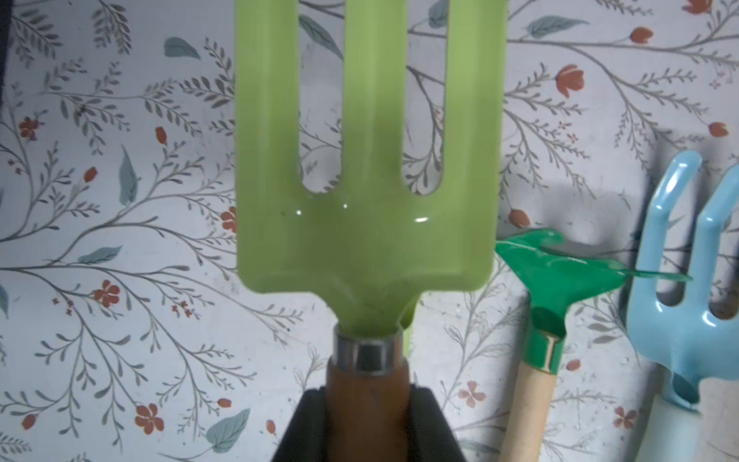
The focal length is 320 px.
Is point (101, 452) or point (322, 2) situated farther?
point (101, 452)

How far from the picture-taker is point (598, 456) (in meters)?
0.188

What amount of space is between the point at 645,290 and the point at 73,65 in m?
0.347

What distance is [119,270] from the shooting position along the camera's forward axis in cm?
19.5

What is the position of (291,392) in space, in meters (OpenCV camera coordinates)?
(-0.046, 0.089, 0.194)

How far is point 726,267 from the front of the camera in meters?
0.179

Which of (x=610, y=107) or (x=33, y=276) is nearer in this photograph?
(x=610, y=107)

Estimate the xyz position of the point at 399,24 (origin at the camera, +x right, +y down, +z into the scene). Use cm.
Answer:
(0.8, -5.0, 8.3)

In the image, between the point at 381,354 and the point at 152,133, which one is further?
the point at 152,133

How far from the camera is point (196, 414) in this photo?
0.650 feet

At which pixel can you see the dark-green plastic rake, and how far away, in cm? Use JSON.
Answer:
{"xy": [547, 277], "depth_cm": 18.0}

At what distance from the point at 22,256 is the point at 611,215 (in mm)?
349

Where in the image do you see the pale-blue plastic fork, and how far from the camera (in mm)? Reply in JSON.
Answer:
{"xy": [699, 338], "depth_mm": 175}

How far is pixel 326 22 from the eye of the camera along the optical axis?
7.12 inches

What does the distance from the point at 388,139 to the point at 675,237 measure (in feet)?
0.614

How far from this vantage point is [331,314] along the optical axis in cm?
19.1

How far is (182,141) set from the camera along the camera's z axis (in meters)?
0.189

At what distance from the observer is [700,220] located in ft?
0.571

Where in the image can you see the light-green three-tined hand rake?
(369, 231)
